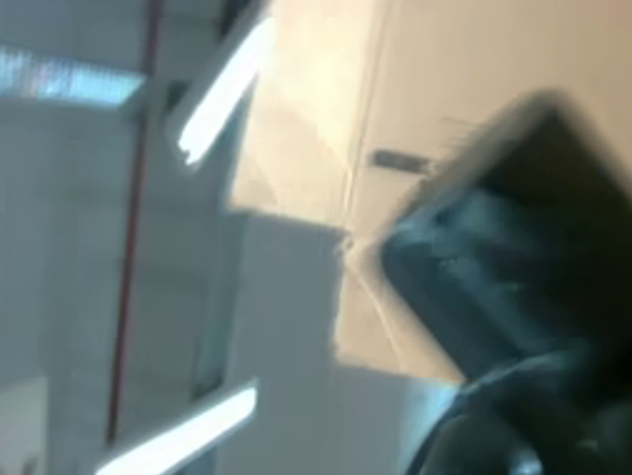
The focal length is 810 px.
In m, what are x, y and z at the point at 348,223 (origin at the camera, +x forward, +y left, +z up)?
(0.919, -0.039, 0.014)

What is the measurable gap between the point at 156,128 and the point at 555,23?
2.470m

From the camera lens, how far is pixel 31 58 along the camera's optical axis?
2.281 meters

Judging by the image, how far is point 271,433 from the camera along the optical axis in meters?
3.311

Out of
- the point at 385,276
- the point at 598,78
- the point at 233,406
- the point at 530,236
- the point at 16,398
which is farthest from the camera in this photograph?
the point at 233,406

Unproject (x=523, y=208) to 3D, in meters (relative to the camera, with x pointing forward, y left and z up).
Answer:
(0.196, -0.051, 0.007)

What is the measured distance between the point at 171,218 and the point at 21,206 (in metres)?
0.537

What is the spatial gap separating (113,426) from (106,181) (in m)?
0.961

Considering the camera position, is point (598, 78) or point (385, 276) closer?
point (385, 276)

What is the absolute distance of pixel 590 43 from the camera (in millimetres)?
846

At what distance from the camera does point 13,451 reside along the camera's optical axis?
220.2 cm

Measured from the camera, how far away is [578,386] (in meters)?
0.212

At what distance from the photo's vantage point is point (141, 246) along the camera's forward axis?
10.633 ft

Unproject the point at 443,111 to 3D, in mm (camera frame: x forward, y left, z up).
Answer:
(894, -142, 138)

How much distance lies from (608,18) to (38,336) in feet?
8.588

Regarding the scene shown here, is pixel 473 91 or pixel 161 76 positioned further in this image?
pixel 161 76

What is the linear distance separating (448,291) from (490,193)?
0.033 metres

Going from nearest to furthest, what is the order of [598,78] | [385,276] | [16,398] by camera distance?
1. [385,276]
2. [598,78]
3. [16,398]

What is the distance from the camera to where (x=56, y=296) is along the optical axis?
308.9 centimetres

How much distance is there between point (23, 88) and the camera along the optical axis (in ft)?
7.475

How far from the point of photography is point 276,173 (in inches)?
37.52

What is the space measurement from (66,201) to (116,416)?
34.21 inches
